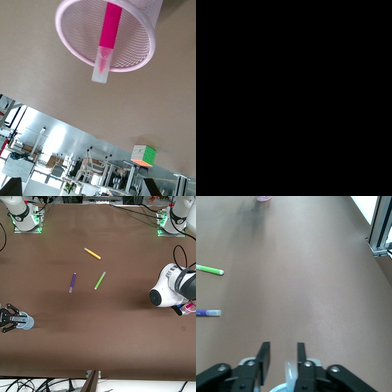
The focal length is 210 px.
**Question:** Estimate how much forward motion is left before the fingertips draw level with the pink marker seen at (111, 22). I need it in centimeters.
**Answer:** 3.5 cm

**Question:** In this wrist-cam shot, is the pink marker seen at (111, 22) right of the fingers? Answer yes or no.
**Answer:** yes

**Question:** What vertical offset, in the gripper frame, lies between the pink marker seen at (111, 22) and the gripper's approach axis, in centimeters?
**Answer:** up by 13.5 cm

